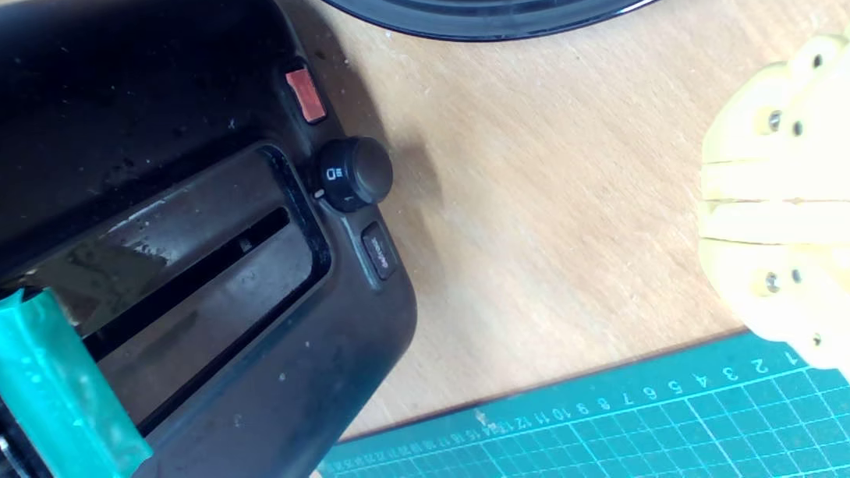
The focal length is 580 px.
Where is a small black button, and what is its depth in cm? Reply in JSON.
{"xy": [380, 249], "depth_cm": 30.9}
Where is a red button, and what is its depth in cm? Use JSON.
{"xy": [299, 79], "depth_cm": 28.3}
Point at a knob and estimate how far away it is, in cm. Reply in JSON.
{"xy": [355, 163], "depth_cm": 27.6}
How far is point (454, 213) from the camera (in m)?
0.33
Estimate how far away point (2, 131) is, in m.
0.18
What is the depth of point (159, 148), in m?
0.22
